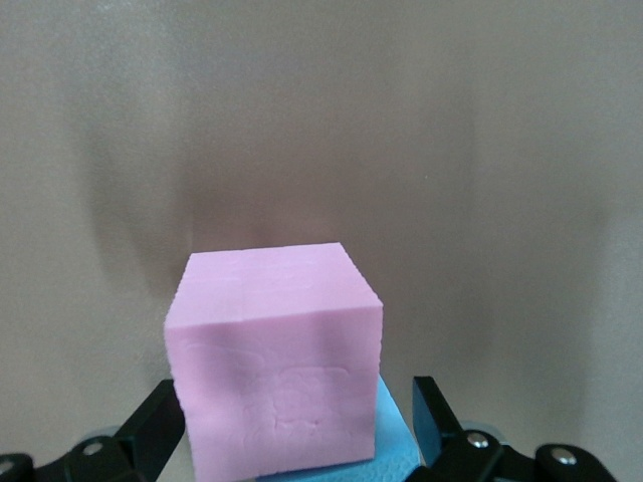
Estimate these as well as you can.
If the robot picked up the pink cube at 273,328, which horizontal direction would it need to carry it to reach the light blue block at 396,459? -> right
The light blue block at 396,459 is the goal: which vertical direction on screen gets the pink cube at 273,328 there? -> down
